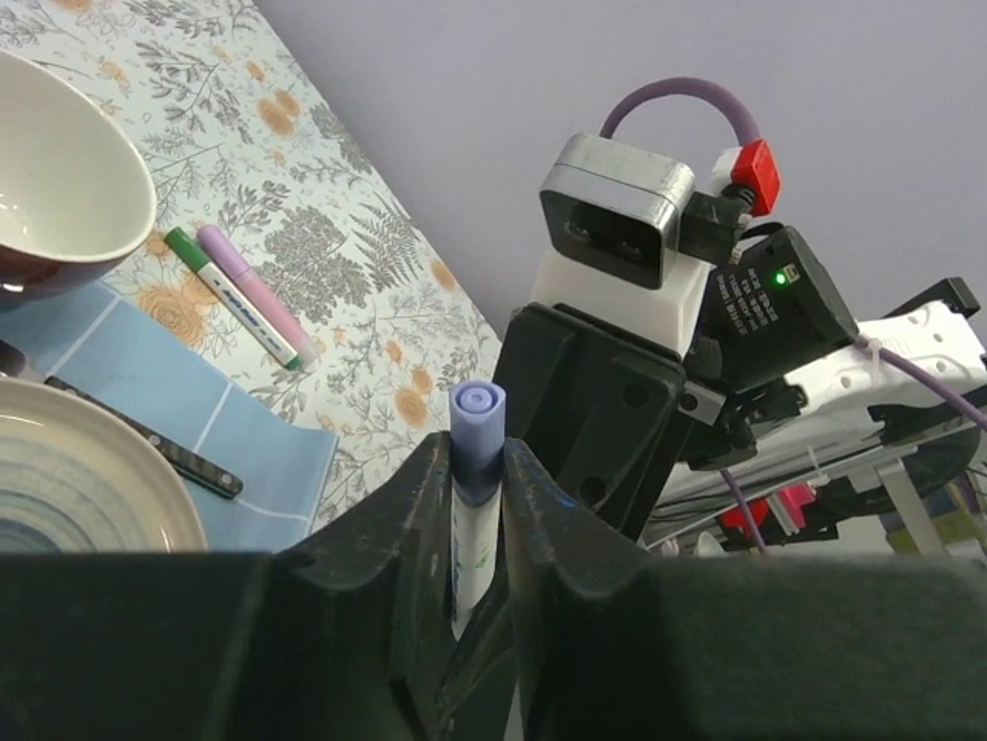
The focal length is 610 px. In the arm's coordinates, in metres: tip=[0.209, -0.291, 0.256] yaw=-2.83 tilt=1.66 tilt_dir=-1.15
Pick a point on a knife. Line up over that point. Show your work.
Knife: at (195, 465)
Spot straight below the gripper: (50, 678)
Offset right in the image ~ 0.015 m
Offset up in the image ~ 0.117 m
Image right, in the arm's axes = (cos(yaw), sin(yaw)) = (cos(-2.83), sin(-2.83)) = (-0.952, -0.307)
Image up, in the arm's axes = (-sin(yaw), cos(yaw)) = (0.307, -0.952)
Move = offset right * image right + offset up * image up = 0.015 * (-0.952, -0.307) + 0.117 * (0.307, -0.952) = (0.022, -0.116) m
Target = tip + move = (0.209, -0.291) + (0.022, -0.116) = (0.231, -0.407) m
Length of the move = sqrt(0.022**2 + (-0.116)**2) = 0.118 m
Already lined up (within 0.02 m)? 0.118 >= 0.02, so no
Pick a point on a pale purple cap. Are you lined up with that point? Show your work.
Pale purple cap: at (477, 429)
Spot straight below the gripper: (50, 678)
Offset right in the image ~ -0.014 m (measured parallel to the ground, though from here the point appears right of the landing spot)
Offset up in the image ~ -0.010 m (measured parallel to the ground, though from here the point appears above the landing spot)
Image right, in the arm's axes = (cos(yaw), sin(yaw)) = (cos(-2.83), sin(-2.83)) = (-0.952, -0.307)
Image up, in the arm's axes = (-sin(yaw), cos(yaw)) = (0.307, -0.952)
Move = offset right * image right + offset up * image up = -0.014 * (-0.952, -0.307) + (-0.010) * (0.307, -0.952) = (0.010, 0.014) m
Target = tip + move = (0.209, -0.291) + (0.010, 0.014) = (0.219, -0.277) m
Length of the move = sqrt(0.010**2 + 0.014**2) = 0.017 m
Lined up (within 0.02 m)? 0.017 < 0.02, so yes
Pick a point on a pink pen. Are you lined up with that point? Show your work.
Pink pen: at (275, 300)
Spot straight below the gripper: (50, 678)
Offset right in the image ~ 0.013 m
Offset up in the image ~ 0.258 m
Image right, in the arm's axes = (cos(yaw), sin(yaw)) = (cos(-2.83), sin(-2.83)) = (-0.952, -0.307)
Image up, in the arm's axes = (-sin(yaw), cos(yaw)) = (0.307, -0.952)
Move = offset right * image right + offset up * image up = 0.013 * (-0.952, -0.307) + 0.258 * (0.307, -0.952) = (0.067, -0.250) m
Target = tip + move = (0.209, -0.291) + (0.067, -0.250) = (0.276, -0.541) m
Length of the move = sqrt(0.067**2 + (-0.250)**2) = 0.259 m
Lined up (within 0.02 m)? 0.259 >= 0.02, so no
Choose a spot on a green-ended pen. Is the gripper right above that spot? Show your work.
Green-ended pen: at (185, 247)
Spot straight below the gripper: (50, 678)
Offset right in the image ~ -0.053 m (measured parallel to the ground, though from here the point appears right of the landing spot)
Offset up in the image ~ 0.256 m
Image right, in the arm's axes = (cos(yaw), sin(yaw)) = (cos(-2.83), sin(-2.83)) = (-0.952, -0.307)
Image up, in the arm's axes = (-sin(yaw), cos(yaw)) = (0.307, -0.952)
Move = offset right * image right + offset up * image up = -0.053 * (-0.952, -0.307) + 0.256 * (0.307, -0.952) = (0.129, -0.227) m
Target = tip + move = (0.209, -0.291) + (0.129, -0.227) = (0.338, -0.518) m
Length of the move = sqrt(0.129**2 + (-0.227)**2) = 0.261 m
Lined up (within 0.02 m)? 0.261 >= 0.02, so no
